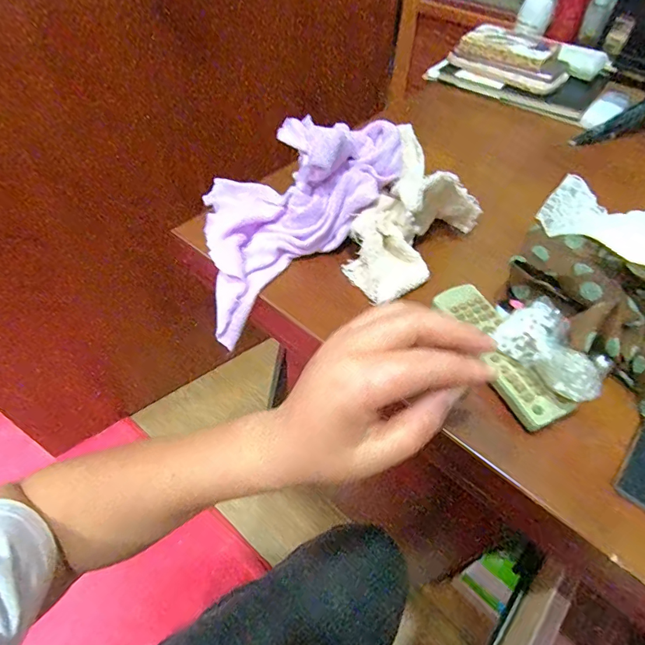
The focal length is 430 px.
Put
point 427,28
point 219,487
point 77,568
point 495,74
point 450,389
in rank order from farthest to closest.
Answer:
point 427,28
point 495,74
point 77,568
point 219,487
point 450,389

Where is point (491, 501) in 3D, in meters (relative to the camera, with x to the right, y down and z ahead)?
(0.321, 0.341, 0.816)

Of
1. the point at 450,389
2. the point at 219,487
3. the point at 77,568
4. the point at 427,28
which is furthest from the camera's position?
the point at 427,28

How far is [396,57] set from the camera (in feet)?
2.89

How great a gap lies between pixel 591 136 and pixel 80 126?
68.7cm

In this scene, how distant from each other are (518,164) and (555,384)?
0.46 metres

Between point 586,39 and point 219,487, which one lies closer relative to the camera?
point 219,487

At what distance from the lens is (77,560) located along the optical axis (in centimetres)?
29.9

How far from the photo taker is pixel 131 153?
0.71 meters

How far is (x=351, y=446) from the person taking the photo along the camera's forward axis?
0.23 metres

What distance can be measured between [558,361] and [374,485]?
0.73 m

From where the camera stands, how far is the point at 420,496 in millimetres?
887

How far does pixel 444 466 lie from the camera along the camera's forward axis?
0.88 metres

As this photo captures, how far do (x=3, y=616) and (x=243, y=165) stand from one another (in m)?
0.84

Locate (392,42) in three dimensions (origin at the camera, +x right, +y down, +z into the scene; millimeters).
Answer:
(142, -566, 866)

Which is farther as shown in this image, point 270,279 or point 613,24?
point 613,24

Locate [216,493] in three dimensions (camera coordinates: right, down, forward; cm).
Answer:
(-6.9, 11.2, 27.9)

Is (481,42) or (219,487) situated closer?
(219,487)

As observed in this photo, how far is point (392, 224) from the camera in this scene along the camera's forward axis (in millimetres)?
366

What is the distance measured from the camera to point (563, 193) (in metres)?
0.45

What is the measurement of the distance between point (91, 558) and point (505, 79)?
28.26 inches

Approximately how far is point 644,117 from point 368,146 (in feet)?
1.32

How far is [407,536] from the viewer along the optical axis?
2.858 feet
